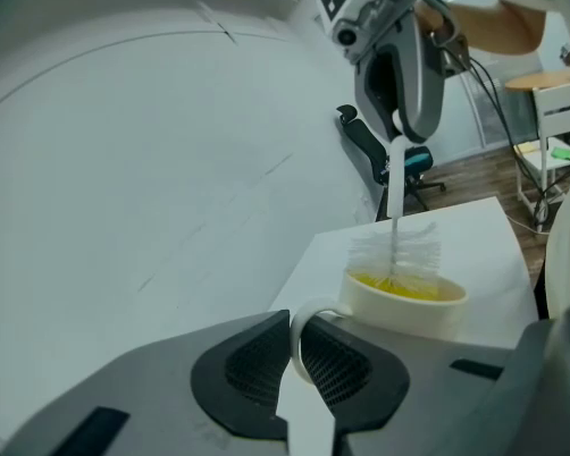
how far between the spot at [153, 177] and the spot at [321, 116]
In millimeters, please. roughly 1390 mm
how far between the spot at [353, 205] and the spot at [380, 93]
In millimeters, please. roughly 1363 mm
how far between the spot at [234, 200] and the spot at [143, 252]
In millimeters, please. roughly 404 mm
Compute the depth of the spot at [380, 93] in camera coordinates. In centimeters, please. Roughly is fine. roughly 12 cm
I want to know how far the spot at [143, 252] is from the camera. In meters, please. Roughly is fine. roughly 0.48 m
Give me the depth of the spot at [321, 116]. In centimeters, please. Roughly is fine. roughly 133 cm
